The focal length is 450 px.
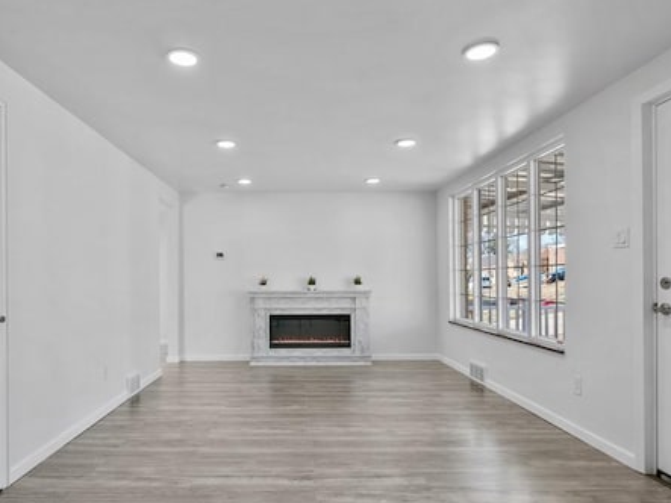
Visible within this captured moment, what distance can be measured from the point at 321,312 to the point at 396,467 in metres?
3.61

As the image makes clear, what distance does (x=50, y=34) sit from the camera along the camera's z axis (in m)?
2.14

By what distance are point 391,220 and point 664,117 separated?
3939 millimetres

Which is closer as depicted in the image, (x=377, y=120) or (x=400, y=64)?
(x=400, y=64)

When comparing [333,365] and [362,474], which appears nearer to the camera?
[362,474]

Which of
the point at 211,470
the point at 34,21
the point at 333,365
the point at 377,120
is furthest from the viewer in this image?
the point at 333,365

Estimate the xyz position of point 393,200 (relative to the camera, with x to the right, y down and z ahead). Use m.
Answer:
(0.79, -0.71, 6.62)

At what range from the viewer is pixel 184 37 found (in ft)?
7.36

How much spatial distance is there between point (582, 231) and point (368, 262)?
11.0ft

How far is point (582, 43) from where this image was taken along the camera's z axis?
2.57 metres

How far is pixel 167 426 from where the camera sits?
3.35 meters

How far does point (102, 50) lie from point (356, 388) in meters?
3.76

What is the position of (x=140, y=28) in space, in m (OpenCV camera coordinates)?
(-0.94, -1.06, 2.14)

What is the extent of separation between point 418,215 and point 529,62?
3941mm

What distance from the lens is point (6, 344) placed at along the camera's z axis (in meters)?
2.32

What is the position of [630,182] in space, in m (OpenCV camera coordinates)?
(1.79, -0.41, 3.00)

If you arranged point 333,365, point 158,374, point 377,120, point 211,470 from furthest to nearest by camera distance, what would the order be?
point 333,365, point 158,374, point 377,120, point 211,470

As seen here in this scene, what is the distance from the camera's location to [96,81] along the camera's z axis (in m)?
2.66

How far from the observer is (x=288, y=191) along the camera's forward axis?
6434 millimetres

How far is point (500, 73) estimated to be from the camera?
2.87 metres

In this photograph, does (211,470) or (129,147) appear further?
(129,147)

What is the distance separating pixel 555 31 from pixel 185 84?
202 cm

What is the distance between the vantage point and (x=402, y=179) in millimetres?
5822
